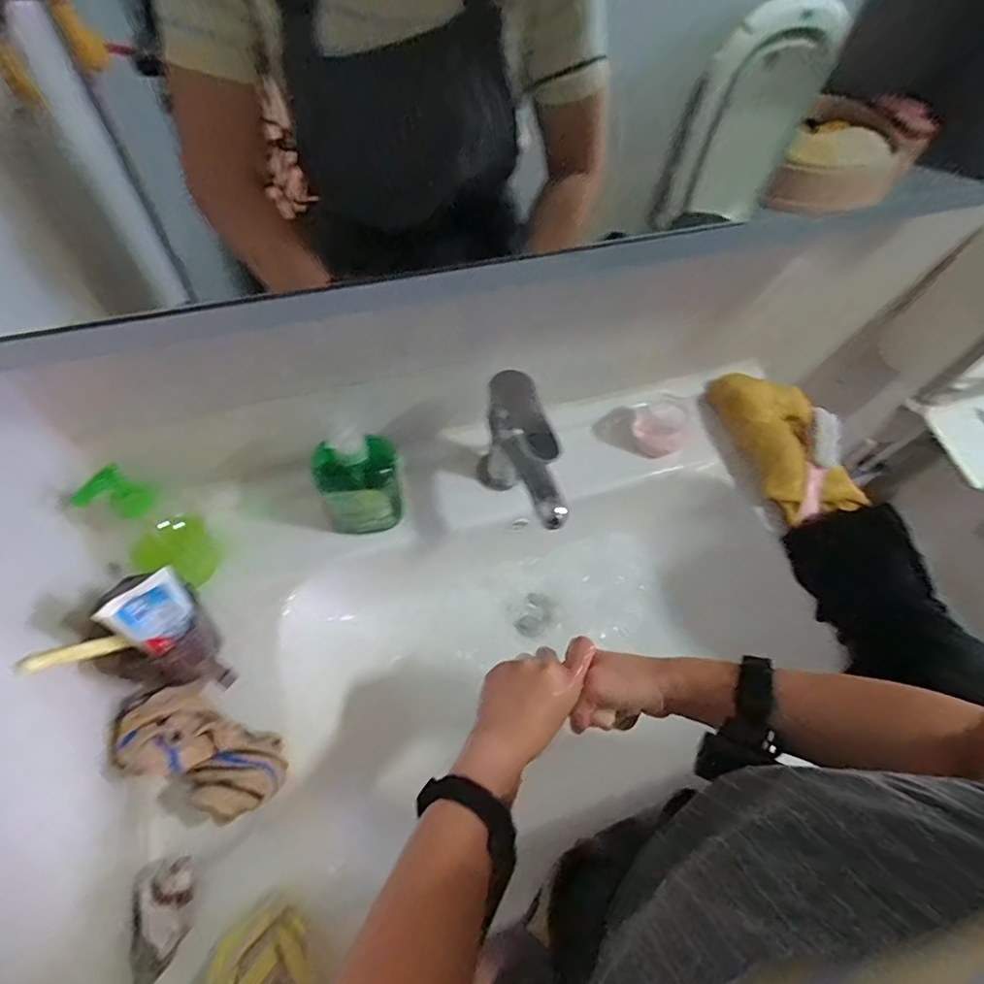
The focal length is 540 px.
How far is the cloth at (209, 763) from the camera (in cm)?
45.7
